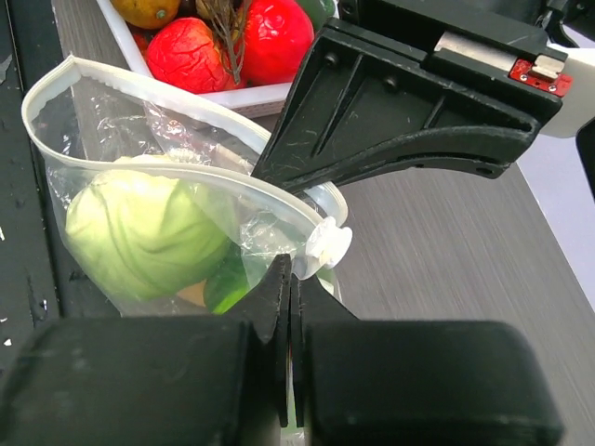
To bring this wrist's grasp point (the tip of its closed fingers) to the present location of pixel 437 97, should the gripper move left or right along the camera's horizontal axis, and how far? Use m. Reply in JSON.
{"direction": "right", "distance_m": 0.059}

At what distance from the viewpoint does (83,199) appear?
0.191 meters

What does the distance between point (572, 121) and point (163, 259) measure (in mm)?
197

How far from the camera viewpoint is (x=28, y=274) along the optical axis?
0.297 metres

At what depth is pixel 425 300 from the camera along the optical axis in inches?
18.42

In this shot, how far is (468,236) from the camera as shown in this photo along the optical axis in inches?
21.62

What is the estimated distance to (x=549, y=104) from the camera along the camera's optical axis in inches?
4.96

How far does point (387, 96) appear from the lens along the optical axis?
0.159 metres

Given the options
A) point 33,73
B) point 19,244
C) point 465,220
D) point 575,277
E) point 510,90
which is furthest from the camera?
point 575,277

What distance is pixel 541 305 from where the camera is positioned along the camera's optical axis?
567 millimetres

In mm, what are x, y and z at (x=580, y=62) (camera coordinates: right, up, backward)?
(97, 55, -124)

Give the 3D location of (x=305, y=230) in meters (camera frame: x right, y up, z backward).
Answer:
(0.003, -0.003, -0.152)

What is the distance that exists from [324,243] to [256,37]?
244 mm

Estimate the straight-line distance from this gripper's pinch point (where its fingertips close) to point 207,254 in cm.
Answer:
6.5

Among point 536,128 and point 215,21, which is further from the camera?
point 215,21

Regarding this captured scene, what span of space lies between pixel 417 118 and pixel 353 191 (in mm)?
328

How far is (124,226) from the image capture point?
0.185 m

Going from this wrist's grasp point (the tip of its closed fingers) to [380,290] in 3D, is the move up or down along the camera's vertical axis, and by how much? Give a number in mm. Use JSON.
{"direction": "down", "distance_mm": 64}

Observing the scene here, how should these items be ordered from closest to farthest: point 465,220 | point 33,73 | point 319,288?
point 319,288 < point 33,73 < point 465,220

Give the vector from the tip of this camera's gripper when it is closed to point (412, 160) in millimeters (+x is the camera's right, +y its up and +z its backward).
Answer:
(55, 47, -18)

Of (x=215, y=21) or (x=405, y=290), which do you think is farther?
(x=405, y=290)

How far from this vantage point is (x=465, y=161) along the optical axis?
0.535 feet

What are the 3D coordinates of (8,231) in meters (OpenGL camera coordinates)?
(-0.242, -0.008, -0.301)

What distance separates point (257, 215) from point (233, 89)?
200mm

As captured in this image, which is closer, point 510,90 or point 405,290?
point 510,90

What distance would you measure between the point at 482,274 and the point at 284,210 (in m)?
0.477

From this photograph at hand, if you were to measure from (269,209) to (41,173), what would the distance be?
0.939 ft
